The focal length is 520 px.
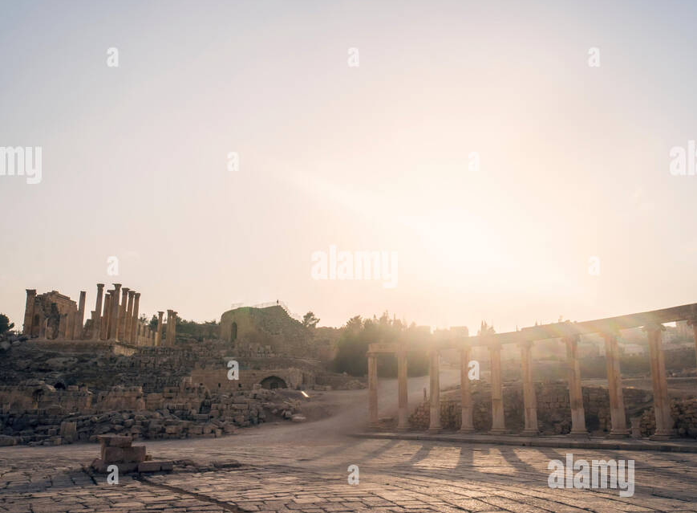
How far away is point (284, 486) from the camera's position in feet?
25.7

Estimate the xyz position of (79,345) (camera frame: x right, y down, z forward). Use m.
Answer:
(-22.20, 7.46, 42.41)

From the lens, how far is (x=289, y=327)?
52.7 meters

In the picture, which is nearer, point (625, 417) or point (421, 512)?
point (421, 512)

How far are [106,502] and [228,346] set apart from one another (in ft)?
133

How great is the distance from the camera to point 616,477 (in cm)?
868

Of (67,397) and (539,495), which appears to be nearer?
(539,495)

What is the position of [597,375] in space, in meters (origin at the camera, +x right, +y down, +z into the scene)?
(17.74, 8.51, 35.92)

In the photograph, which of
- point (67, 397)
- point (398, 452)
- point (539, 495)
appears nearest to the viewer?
point (539, 495)

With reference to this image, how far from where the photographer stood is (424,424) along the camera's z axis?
75.4 ft

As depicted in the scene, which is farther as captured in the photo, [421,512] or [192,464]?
[192,464]

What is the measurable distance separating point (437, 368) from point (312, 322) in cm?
4569

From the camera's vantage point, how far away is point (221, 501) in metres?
6.48

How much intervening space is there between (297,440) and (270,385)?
62.1 ft

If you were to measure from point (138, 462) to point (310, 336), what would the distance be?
4391 cm

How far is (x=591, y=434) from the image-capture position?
1745 cm

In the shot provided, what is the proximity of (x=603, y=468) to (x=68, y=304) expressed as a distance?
53.9 meters

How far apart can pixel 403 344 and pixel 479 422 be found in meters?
4.77

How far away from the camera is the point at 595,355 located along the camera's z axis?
42527mm

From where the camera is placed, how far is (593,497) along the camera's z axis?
6.64 metres

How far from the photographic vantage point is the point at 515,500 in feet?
20.9

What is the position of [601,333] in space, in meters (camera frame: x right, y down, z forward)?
(8.44, 2.60, 16.95)

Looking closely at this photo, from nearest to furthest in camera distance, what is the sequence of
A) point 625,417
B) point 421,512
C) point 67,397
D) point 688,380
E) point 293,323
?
point 421,512, point 625,417, point 67,397, point 688,380, point 293,323
